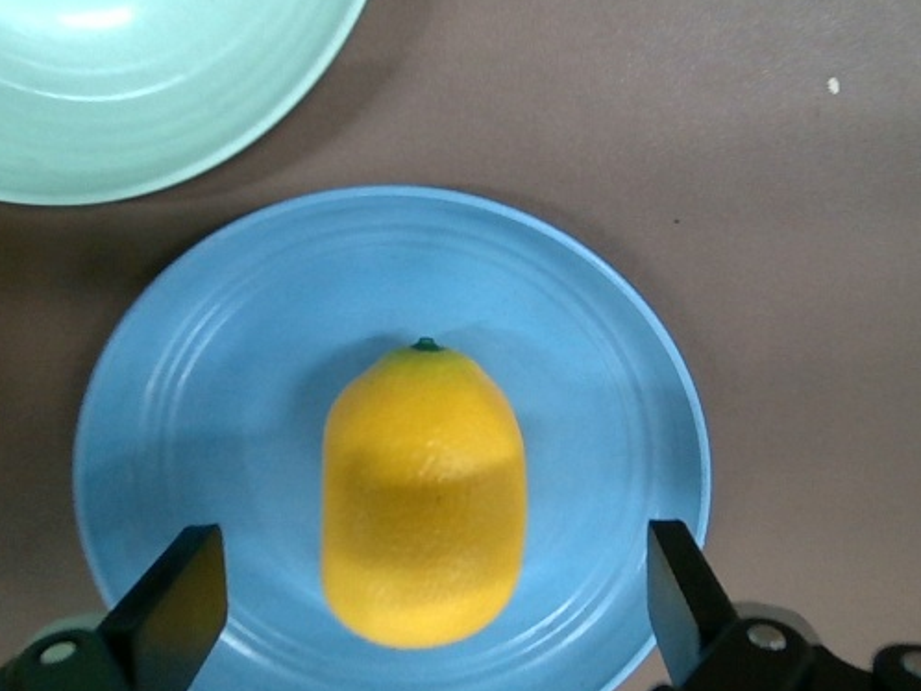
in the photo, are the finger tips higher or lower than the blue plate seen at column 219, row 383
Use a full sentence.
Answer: In the photo, the finger tips appear lower than the blue plate seen at column 219, row 383.
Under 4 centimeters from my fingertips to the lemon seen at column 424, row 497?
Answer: yep
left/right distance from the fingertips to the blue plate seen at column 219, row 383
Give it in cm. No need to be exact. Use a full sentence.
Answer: Seen from the wrist camera, the blue plate seen at column 219, row 383 is offset from the fingertips by 7 centimeters to the left.
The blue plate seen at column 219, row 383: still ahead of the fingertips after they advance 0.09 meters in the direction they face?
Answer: nope
